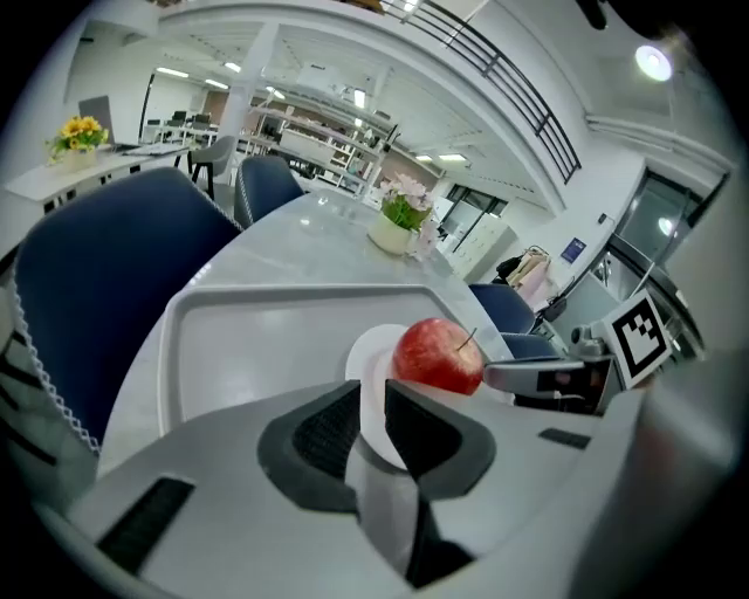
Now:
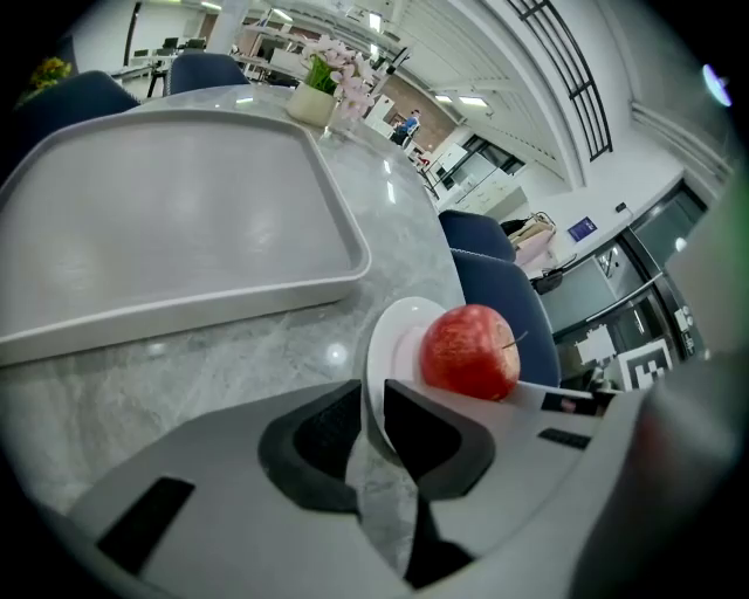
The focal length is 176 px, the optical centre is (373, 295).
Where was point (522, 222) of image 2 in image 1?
[518, 259]
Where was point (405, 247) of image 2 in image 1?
[492, 356]
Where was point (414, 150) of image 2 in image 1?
hidden
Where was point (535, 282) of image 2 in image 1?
[543, 312]
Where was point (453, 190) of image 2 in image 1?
[448, 240]
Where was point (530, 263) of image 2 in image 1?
[534, 295]
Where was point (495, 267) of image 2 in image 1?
[529, 341]
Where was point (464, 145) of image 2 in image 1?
[447, 196]
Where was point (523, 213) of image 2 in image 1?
[517, 250]
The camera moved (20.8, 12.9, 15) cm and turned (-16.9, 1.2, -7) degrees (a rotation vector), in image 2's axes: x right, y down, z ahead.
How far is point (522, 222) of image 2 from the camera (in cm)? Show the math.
In image 1: (518, 259)
Lens distortion: too large to triangulate
Estimated depth ≈ 224.7 cm
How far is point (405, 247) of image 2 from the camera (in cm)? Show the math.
In image 1: (492, 356)
Lens distortion: too large to triangulate
Estimated depth ≈ 23.3 cm
